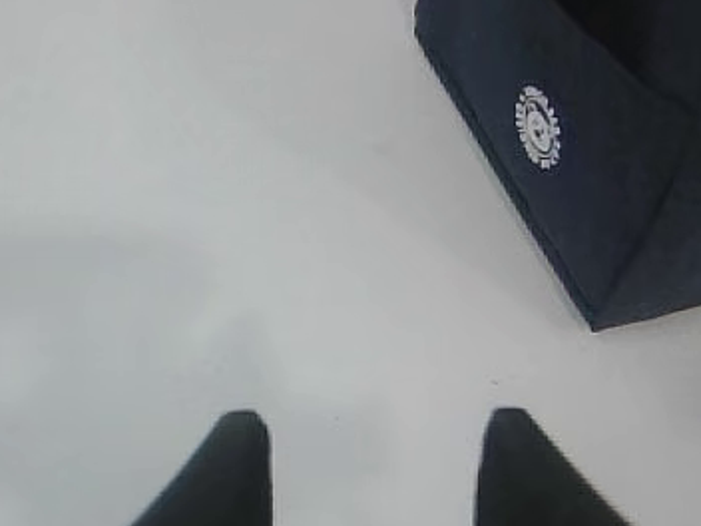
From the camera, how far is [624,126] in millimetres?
344

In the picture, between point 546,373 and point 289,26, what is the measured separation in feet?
0.787

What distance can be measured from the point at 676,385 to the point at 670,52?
0.139 metres

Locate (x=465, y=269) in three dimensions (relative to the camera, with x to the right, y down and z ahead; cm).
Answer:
(5.0, 0.3, 42.5)

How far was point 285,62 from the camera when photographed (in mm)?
504

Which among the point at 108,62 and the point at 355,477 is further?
the point at 108,62

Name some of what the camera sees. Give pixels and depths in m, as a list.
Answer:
- bag [694,36]: 0.306 m

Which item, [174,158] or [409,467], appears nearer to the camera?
[409,467]

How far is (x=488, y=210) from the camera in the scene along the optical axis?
0.445 metres

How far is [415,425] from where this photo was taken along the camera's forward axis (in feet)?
1.254

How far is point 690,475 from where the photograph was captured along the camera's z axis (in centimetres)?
36.8

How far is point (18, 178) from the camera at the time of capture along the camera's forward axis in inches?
18.16

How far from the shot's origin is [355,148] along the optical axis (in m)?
0.468

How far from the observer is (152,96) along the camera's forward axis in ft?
1.613

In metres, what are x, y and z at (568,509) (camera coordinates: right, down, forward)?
(0.021, 0.023, 0.094)

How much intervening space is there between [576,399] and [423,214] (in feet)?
0.359

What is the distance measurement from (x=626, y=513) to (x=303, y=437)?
0.122m

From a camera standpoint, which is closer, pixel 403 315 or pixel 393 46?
pixel 403 315
